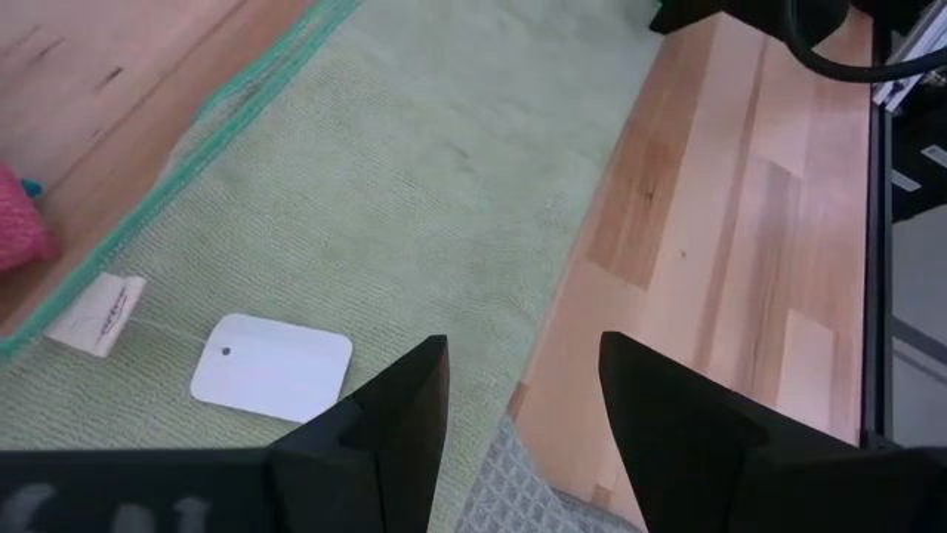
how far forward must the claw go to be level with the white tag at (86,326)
Approximately 6cm

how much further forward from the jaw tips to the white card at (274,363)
Approximately 6cm

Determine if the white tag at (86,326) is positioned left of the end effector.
Yes

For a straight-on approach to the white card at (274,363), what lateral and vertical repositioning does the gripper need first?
Left: 9cm, down: 4cm

